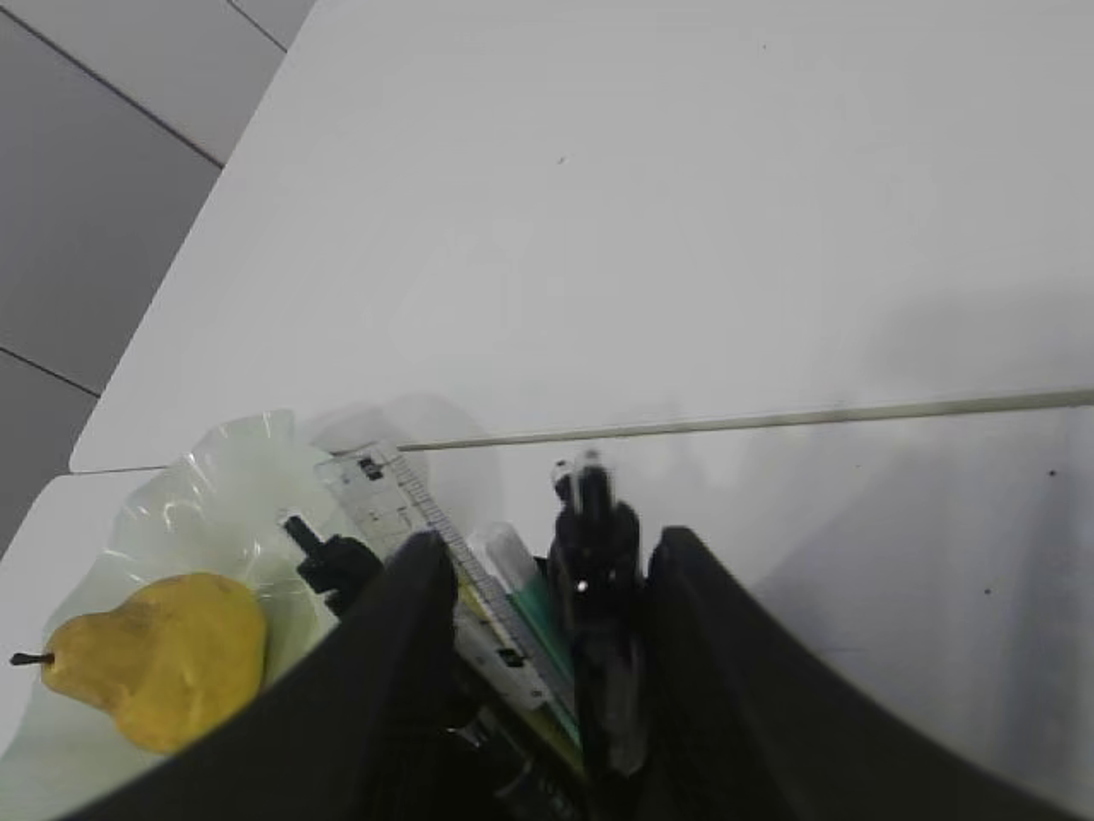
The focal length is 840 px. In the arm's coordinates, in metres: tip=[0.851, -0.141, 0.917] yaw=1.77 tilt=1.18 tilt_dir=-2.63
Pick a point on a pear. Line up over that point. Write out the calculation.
Pear: pixel (168, 662)
Going straight down, the gripper lands at: (874, 744)
Gap right in the image ≈ -0.262 m
Gap up in the image ≈ 0.066 m
Image right, in the arm's axes = (cos(yaw), sin(yaw)) = (cos(1.77), sin(1.77)) = (-0.198, 0.980)
Image up, in the arm's axes = (-sin(yaw), cos(yaw)) = (-0.980, -0.198)
Move = gap right × image right + gap up × image up = -0.262 × (-0.198, 0.980) + 0.066 × (-0.980, -0.198) = (-0.013, -0.270) m
New position = tip + move = (0.851, -0.141) + (-0.013, -0.270) = (0.838, -0.411) m
Length of the move = √((-0.013)² + (-0.270)²) = 0.270 m
Lined up to begin with (within 0.02 m)? 0.270 ≥ 0.02, so no
